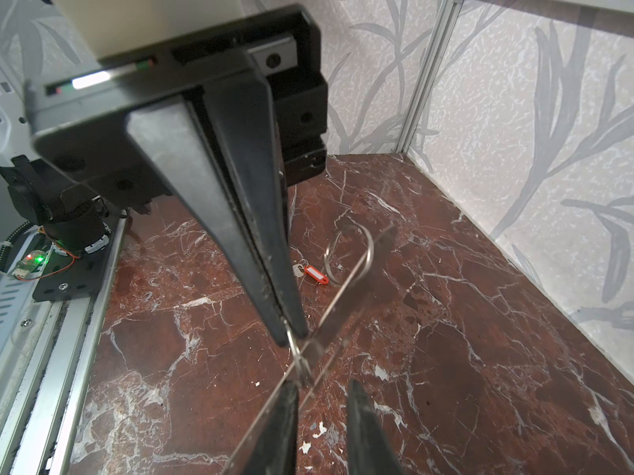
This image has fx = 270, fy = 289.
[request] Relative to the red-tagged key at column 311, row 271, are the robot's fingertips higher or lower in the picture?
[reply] lower
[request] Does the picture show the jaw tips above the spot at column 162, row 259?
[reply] no
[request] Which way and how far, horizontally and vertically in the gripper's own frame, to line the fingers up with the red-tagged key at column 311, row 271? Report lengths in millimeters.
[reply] 8 to the left / 157 down
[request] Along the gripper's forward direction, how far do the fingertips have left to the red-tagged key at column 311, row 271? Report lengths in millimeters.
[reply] 314
